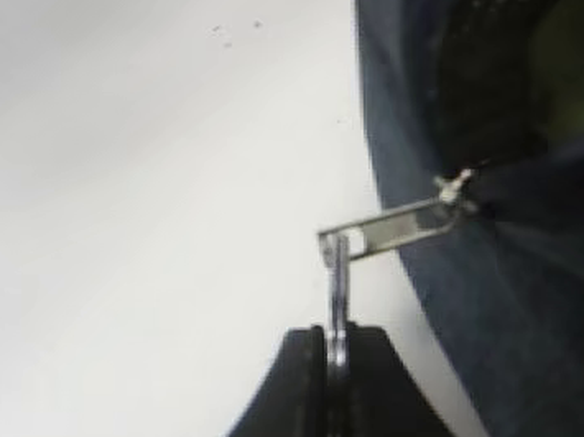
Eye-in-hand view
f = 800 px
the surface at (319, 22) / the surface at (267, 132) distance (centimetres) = 4.9
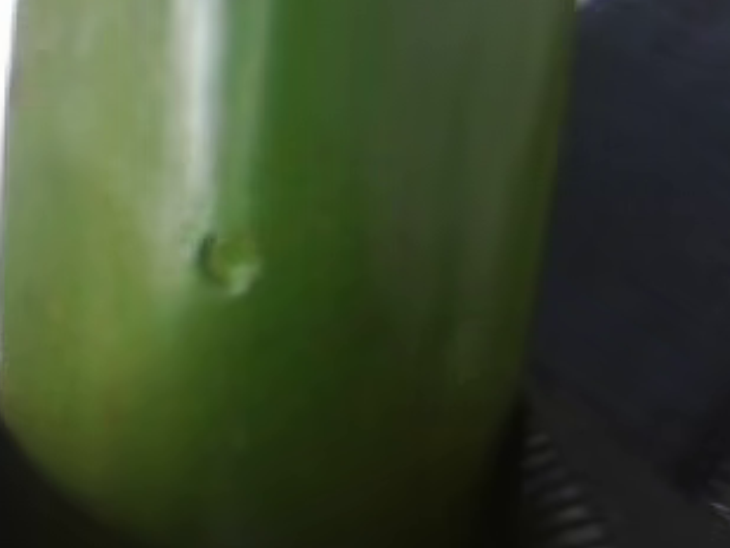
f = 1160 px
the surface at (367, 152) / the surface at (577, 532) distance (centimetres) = 3.3
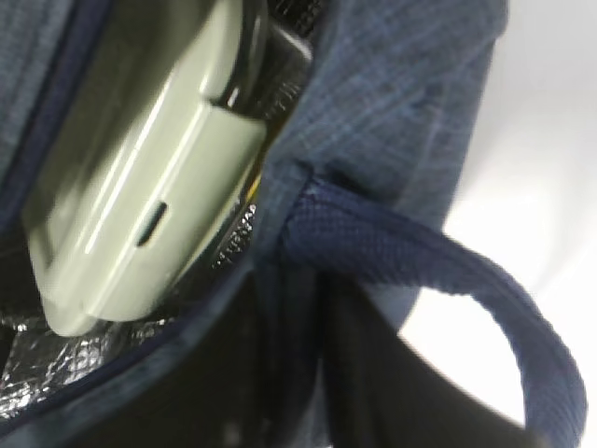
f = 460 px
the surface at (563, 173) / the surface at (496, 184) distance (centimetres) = 3.0
